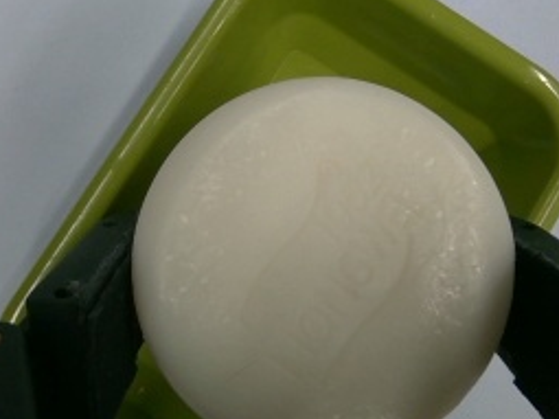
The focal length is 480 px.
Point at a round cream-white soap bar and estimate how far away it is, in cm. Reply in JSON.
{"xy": [325, 251], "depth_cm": 7.2}
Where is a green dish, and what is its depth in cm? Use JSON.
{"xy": [316, 14], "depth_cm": 12.7}
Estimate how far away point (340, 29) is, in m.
0.127
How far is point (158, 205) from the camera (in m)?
0.076
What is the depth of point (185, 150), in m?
0.077
